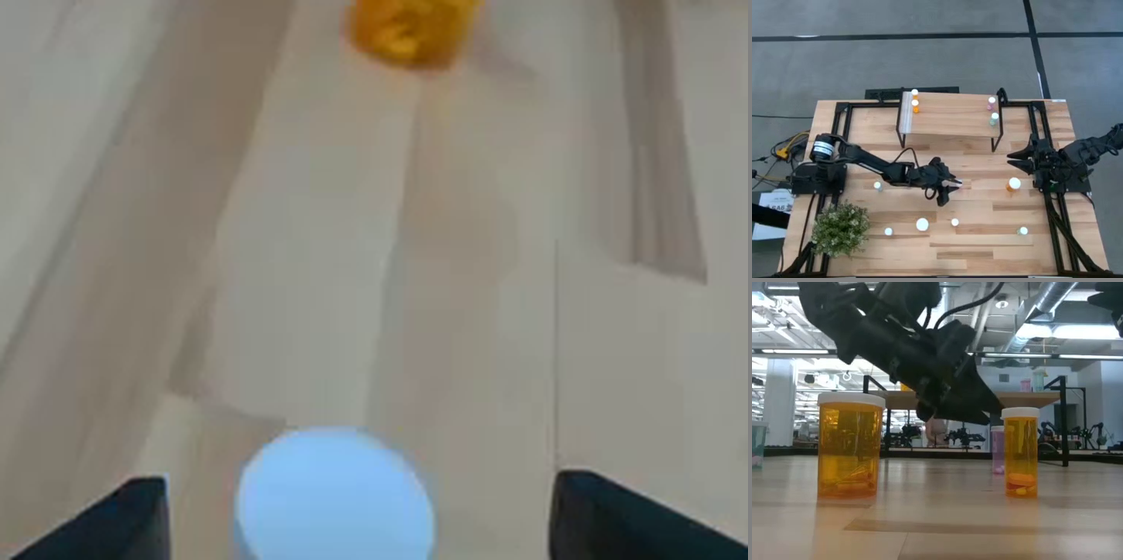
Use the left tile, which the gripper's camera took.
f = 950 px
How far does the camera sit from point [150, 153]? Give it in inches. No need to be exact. 10in.
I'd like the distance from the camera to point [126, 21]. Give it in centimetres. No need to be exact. 29cm.
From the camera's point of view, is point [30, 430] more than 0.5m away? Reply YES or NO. NO.
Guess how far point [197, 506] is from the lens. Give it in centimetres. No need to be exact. 18cm.
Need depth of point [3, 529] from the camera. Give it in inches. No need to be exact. 7in.
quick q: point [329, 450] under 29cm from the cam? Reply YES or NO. YES.
